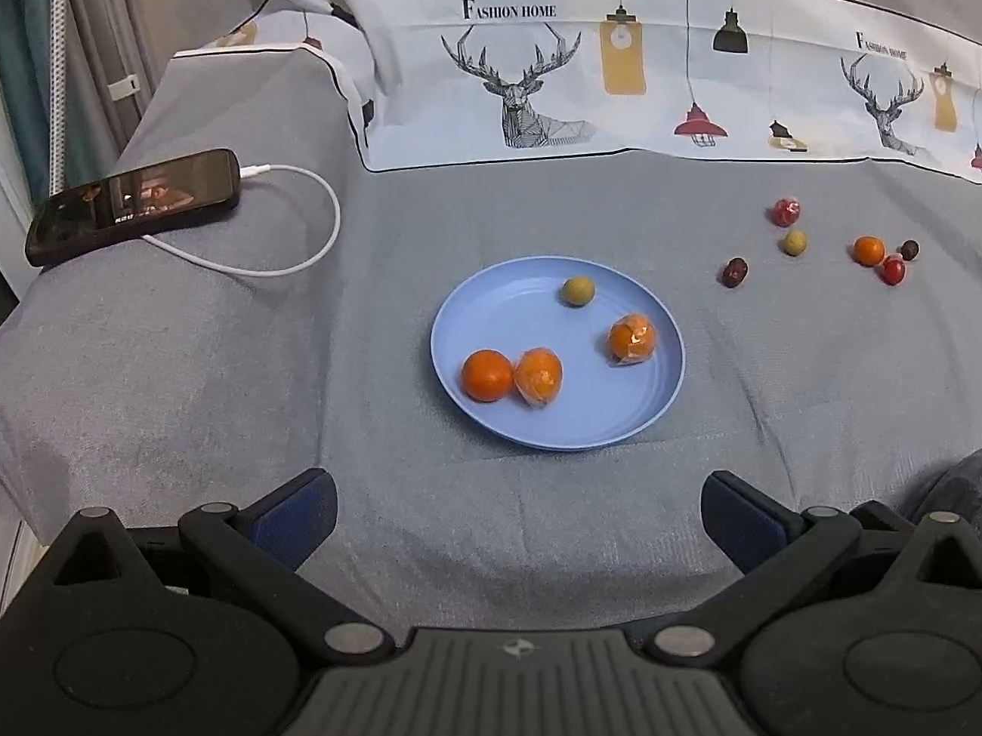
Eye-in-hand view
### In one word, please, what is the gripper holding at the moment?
Nothing

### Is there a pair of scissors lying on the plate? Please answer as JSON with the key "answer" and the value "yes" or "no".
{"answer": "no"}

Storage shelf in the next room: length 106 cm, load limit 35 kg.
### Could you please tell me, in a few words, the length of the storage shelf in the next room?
It's 106 cm long.

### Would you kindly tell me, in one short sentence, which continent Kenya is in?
Kenya is in Africa.

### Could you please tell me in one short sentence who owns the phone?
I'm sorry, but the photo doesn't show who owns the phone.

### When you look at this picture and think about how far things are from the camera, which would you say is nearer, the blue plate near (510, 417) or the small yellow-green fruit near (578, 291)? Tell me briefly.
Looks like the blue plate.

